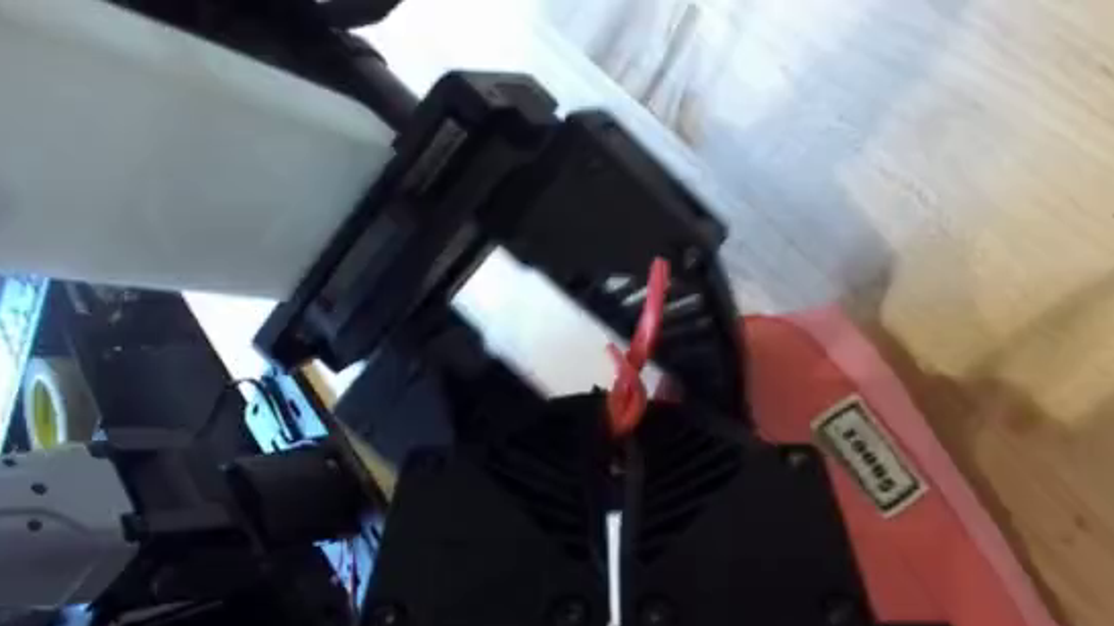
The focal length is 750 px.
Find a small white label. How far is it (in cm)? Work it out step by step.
Location: (849, 431)
Opposite edges: (830, 409), (903, 506)
Size in pixels = √((903 - 830)² + (506 - 409)²) = 121 px
Physical size ≈ 3.7 cm
Distance = focal length × physical size / size in pixels = 750 × 3.7 / 121 = 22.9 cm
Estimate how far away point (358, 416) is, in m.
0.226
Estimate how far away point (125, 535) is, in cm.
37.4
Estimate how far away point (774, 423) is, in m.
0.230
